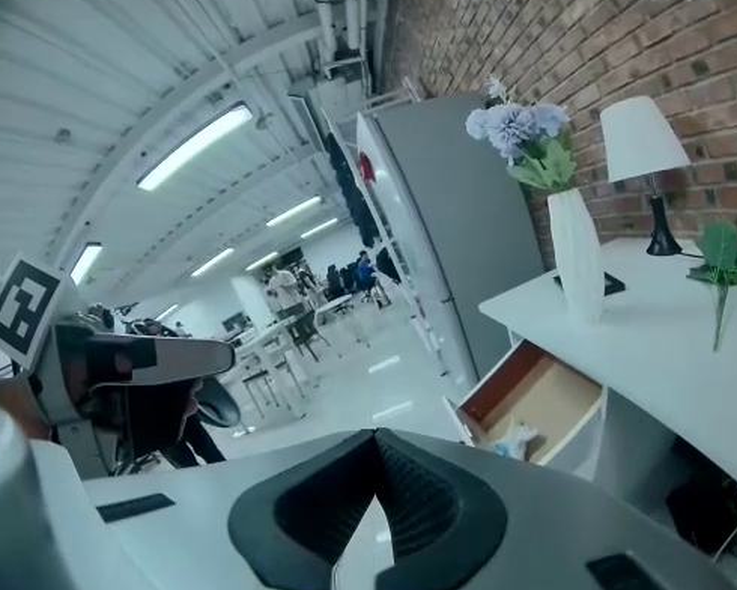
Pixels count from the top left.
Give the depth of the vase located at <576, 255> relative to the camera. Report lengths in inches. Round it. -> It's about 10 inches away.
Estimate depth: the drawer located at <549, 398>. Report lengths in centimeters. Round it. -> The depth is 43 centimeters.
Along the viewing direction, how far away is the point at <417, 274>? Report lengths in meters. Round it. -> I'd say 1.17 meters.
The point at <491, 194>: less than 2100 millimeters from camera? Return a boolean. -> True
